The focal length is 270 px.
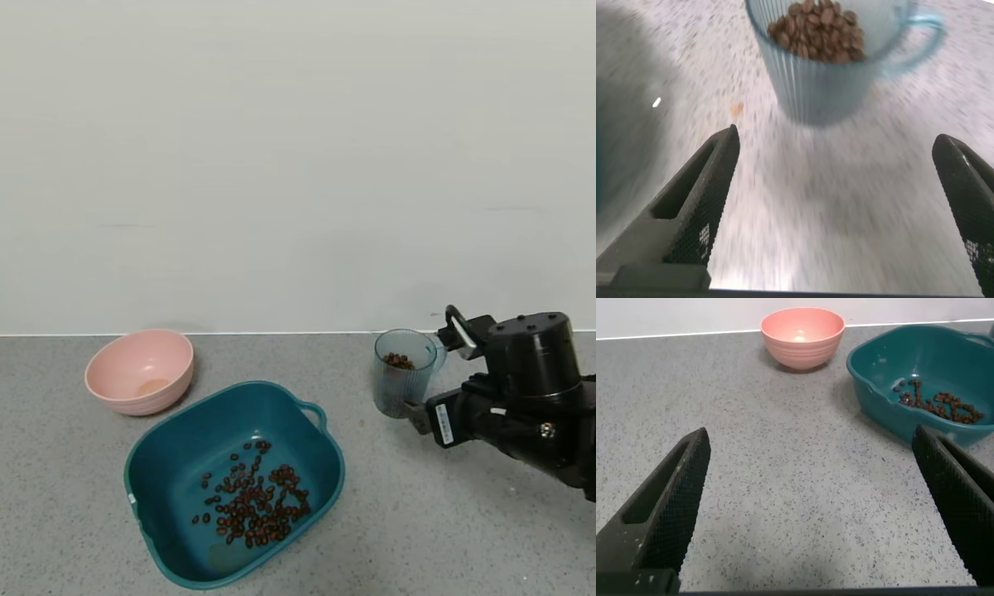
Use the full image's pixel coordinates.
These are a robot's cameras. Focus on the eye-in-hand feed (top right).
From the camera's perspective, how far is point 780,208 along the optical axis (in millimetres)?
213

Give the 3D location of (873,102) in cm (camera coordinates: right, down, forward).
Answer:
(7.0, -4.2, 23.6)

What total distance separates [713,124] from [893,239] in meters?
0.174

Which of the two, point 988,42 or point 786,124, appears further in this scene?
point 988,42

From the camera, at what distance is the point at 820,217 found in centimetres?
21.0

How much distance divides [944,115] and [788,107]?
0.141m

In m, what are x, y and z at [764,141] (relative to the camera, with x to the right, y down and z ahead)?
(-0.025, -0.007, 0.227)

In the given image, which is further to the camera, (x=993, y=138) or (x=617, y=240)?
(x=993, y=138)

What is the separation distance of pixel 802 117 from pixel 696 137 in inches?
3.57

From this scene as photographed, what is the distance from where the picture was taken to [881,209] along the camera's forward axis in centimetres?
21.1

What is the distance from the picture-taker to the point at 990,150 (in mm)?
223

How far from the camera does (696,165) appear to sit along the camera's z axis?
3.86 inches

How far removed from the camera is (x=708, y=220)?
0.298ft

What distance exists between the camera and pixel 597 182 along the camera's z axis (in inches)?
8.54

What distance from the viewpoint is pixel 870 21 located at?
0.177 meters

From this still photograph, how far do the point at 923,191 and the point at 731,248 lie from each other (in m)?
0.159
